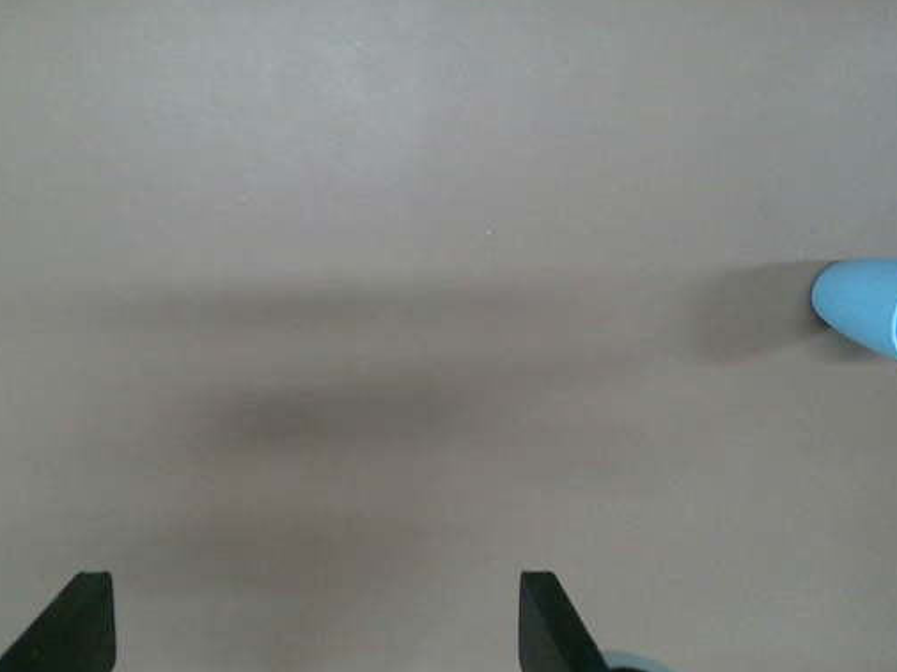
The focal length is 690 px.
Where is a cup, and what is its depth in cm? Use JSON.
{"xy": [871, 312], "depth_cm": 51.0}
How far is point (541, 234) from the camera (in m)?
0.554
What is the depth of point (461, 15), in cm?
50.8
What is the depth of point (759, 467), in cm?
61.3
